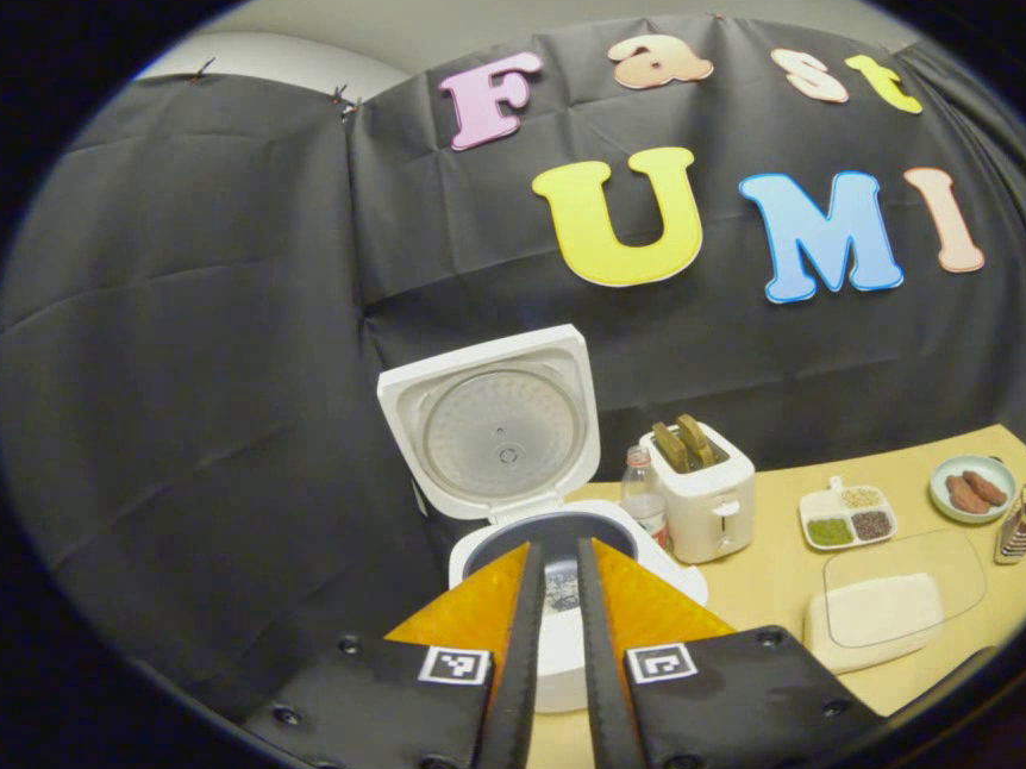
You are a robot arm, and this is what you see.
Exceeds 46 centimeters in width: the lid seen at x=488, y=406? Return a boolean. false
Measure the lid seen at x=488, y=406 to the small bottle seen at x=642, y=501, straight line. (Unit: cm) about 26.2 centimeters
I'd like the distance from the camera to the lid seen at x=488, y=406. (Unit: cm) about 45.5 centimeters
